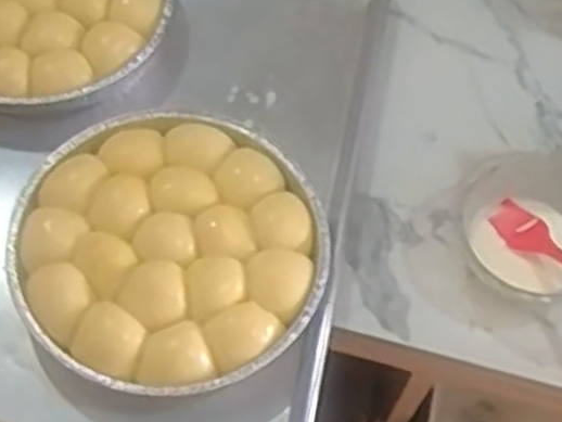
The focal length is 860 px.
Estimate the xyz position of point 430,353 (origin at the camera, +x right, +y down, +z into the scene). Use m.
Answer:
(0.108, 0.103, 0.621)

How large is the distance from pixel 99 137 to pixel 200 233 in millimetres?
109

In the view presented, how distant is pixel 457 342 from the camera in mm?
623

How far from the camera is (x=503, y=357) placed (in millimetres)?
619

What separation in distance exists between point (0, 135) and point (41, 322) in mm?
180

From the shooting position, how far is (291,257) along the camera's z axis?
23.61 inches

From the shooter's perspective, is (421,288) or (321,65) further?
(321,65)

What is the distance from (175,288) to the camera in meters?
0.581

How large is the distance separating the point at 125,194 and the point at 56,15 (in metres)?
0.174

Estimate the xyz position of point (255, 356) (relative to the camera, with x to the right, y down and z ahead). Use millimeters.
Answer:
(-17, 96, 565)

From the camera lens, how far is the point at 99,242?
0.593 meters

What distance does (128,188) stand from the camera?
61.4 centimetres

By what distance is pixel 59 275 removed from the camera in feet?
1.902

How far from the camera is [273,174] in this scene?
2.086 ft

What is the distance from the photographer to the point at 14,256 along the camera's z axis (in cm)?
58.4

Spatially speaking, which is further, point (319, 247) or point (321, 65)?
point (321, 65)

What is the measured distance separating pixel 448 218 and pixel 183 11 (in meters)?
0.284

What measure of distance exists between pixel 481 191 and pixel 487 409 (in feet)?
0.711

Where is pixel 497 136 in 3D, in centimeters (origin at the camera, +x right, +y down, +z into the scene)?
(17.8, -6.1, 72.1)

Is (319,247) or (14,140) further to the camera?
(14,140)

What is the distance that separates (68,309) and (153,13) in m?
0.264
